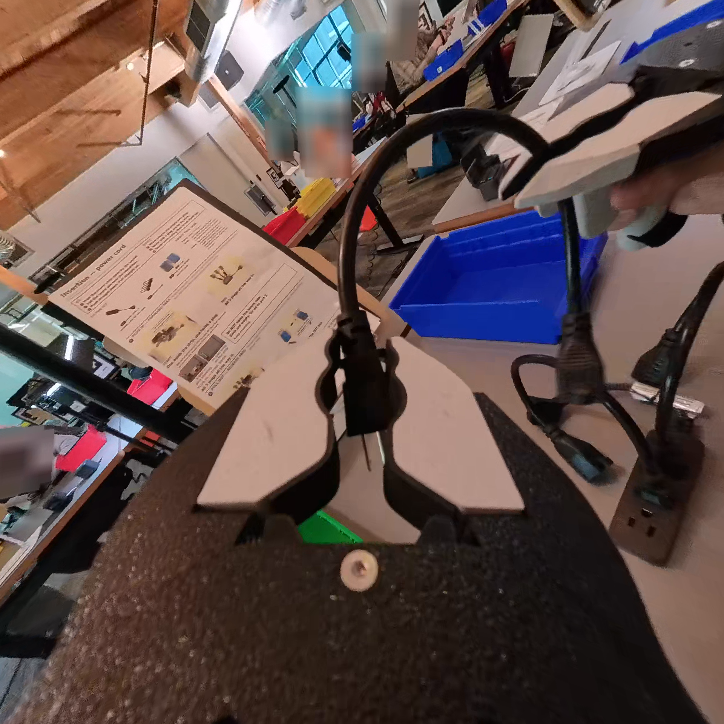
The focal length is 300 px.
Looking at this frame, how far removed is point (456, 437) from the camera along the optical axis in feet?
0.25

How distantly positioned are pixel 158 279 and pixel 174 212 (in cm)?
13.3

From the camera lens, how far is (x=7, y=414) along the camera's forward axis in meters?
3.50

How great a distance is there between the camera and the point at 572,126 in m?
0.18

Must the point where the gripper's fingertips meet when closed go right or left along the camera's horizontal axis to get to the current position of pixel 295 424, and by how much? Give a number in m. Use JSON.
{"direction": "left", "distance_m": 0.017}

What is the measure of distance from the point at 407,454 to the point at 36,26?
514.8cm

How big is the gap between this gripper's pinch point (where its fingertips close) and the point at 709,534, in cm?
34.7

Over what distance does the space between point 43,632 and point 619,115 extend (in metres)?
2.90

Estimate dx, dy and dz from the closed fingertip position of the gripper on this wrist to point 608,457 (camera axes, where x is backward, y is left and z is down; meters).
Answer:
(-0.184, -0.266, 0.113)

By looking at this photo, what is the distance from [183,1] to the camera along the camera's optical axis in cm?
432.8

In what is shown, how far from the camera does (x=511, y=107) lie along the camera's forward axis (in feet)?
10.96

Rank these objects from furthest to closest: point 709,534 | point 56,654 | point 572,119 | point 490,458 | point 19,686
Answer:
point 19,686 → point 709,534 → point 572,119 → point 490,458 → point 56,654

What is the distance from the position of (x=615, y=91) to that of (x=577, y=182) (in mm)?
73

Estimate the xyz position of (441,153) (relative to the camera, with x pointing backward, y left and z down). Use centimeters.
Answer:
(-321.7, -84.1, -221.0)

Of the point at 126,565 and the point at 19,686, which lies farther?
the point at 19,686

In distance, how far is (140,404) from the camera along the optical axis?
0.73m

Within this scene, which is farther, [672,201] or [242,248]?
[242,248]

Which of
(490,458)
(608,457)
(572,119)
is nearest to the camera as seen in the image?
(490,458)

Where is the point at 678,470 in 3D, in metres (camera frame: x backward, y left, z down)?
(-0.271, -0.283, 0.097)

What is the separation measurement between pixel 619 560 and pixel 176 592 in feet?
0.24

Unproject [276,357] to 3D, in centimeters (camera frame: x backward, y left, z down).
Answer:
(-51.5, 14.4, -0.7)

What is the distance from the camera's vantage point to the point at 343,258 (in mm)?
133

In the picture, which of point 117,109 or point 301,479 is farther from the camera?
point 117,109

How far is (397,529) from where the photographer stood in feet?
1.36

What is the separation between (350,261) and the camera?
13.3cm

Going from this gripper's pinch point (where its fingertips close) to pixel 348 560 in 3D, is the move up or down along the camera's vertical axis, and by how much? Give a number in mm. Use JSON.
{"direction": "down", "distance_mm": 44}

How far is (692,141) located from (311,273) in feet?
1.61
